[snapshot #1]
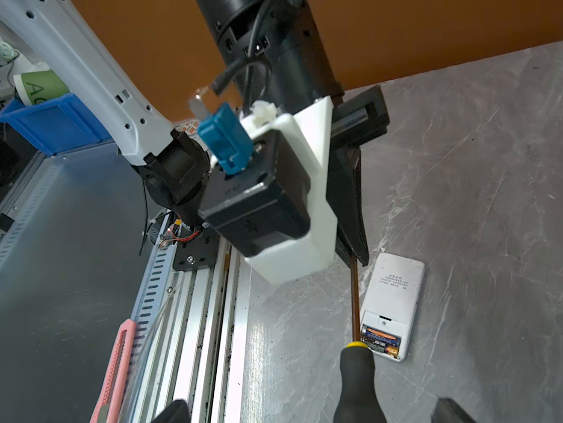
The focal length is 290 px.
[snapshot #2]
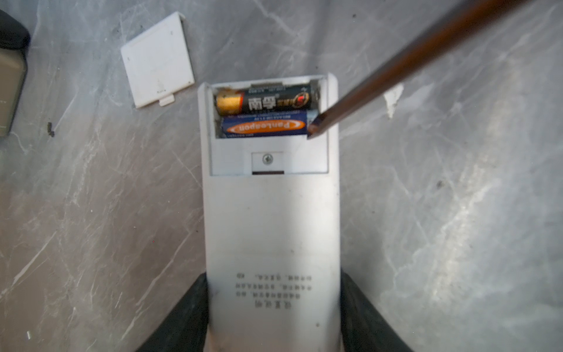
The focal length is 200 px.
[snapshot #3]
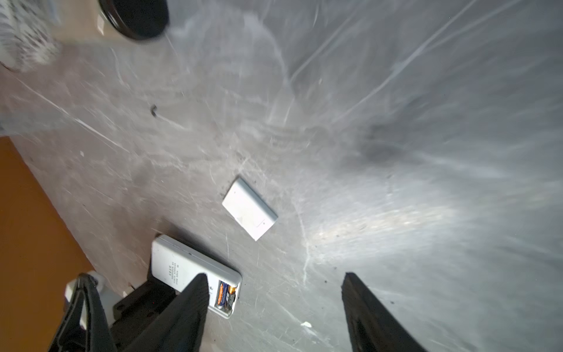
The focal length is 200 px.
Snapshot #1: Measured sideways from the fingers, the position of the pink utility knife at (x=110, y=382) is 25.3 cm left.
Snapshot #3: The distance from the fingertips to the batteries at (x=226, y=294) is 17.7 cm.
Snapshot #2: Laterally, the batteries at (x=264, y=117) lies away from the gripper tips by 0.4 cm left.
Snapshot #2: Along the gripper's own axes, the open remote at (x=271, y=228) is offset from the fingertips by 0.1 cm left, 3.1 cm up and 0.2 cm forward.
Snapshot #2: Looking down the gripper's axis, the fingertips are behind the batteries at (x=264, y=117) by 2.5 cm.
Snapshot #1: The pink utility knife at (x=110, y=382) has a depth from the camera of 36.8 cm.
